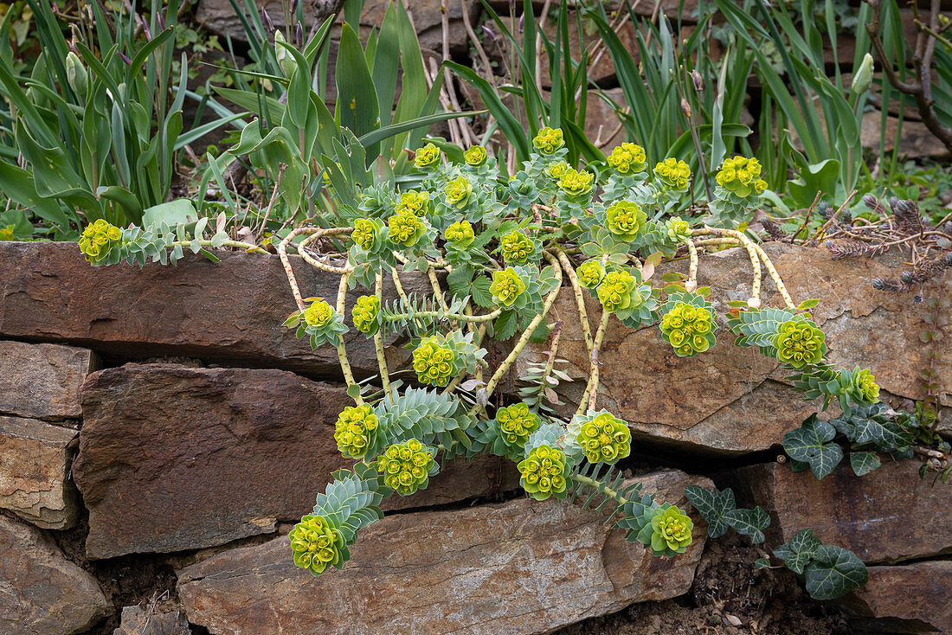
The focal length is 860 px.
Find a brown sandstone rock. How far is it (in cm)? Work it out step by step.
Pixel: (218, 455)
Opposite edges: (77, 458), (511, 466)
Apparent size = √((511 − 77)² + (466 − 458)²) = 434 px
Actual size ≈ 44.8 cm
Distance = focal length × actual size ÷ apparent size = 860 × 44.8 ÷ 434 = 88.8 cm
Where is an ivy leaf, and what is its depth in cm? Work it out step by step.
Pixel: (834, 574)
Opposite edges: (807, 581), (865, 565)
Apparent size = √((865 − 807)² + (581 − 565)²) = 60 px
Actual size ≈ 6.4 cm
Distance = focal length × actual size ÷ apparent size = 860 × 6.4 ÷ 60 = 91.7 cm
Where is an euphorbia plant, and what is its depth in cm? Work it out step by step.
Pixel: (515, 300)
Opposite edges: (93, 259), (807, 305)
Apparent size = √((807 − 93)² + (305 − 259)²) = 715 px
Actual size ≈ 68.5 cm
Distance = focal length × actual size ÷ apparent size = 860 × 68.5 ÷ 715 = 82.4 cm
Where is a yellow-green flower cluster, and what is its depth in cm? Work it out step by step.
Pixel: (406, 466)
Opposite edges: (383, 480), (430, 452)
Apparent size = √((430 − 383)² + (480 − 452)²) = 55 px
Actual size ≈ 4.7 cm
Distance = focal length × actual size ÷ apparent size = 860 × 4.7 ÷ 55 = 73.5 cm
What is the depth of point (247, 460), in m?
0.89
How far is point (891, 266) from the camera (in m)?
0.99
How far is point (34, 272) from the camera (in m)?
0.89
